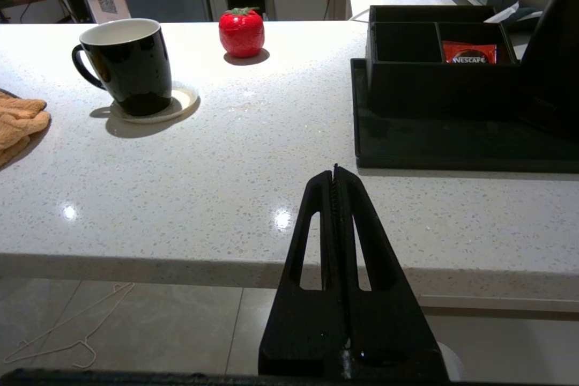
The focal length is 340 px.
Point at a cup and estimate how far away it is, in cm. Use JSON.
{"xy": [121, 44], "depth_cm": 36.7}
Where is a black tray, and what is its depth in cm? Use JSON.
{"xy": [400, 143], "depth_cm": 36.0}
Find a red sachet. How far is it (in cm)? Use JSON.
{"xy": [462, 52], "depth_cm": 41.1}
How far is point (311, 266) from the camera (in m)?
0.253
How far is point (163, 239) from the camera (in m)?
0.283
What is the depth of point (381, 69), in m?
0.380
